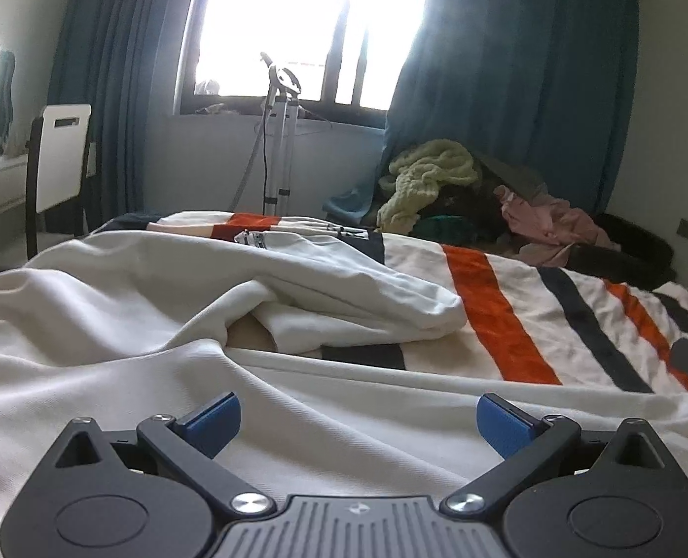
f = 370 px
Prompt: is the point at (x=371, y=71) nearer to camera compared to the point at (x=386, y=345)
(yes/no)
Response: no

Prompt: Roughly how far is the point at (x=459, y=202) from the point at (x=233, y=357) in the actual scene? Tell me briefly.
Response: approx 47.6 inches

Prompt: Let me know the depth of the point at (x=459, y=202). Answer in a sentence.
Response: I'd say 52.7 inches.

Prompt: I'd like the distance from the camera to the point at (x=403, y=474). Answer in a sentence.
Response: It's 8.9 inches away.

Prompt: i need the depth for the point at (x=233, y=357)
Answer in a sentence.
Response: The point at (x=233, y=357) sits about 12.6 inches away.

